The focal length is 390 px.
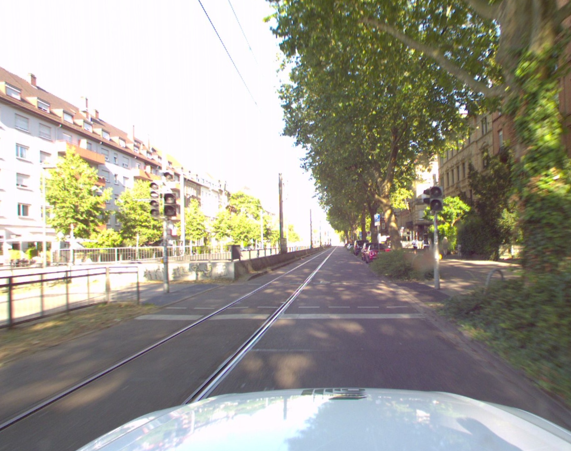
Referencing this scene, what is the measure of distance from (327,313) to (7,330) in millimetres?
5135

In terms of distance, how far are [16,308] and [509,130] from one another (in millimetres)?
10531

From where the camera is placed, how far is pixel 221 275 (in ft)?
54.6

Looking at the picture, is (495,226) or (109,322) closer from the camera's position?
(109,322)

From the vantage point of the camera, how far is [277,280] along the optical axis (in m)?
15.5

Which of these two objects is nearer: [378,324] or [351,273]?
[378,324]

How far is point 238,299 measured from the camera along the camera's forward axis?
10.0m

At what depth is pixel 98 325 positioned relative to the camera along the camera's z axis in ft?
23.0

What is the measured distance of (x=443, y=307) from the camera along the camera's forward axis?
23.4ft

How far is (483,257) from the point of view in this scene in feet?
77.8

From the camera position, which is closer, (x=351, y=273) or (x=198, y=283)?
(x=198, y=283)

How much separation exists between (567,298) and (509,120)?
3517 millimetres

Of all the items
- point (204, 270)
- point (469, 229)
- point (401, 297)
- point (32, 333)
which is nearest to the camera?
point (32, 333)

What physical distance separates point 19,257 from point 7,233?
2.66m

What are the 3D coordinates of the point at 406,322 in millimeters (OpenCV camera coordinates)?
(2121, 1657, 6510)

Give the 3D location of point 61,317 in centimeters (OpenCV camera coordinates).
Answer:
(-394, 164, 744)

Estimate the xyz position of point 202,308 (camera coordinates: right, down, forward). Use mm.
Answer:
(-1757, 1805, 8803)

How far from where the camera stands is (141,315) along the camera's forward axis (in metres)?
8.00

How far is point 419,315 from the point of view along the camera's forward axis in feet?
23.1

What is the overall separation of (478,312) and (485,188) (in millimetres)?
17814

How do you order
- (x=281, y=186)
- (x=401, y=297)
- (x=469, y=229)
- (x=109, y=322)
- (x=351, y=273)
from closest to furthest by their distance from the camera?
(x=109, y=322) → (x=401, y=297) → (x=351, y=273) → (x=469, y=229) → (x=281, y=186)

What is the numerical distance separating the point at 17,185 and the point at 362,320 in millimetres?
44315

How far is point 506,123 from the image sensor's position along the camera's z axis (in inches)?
253
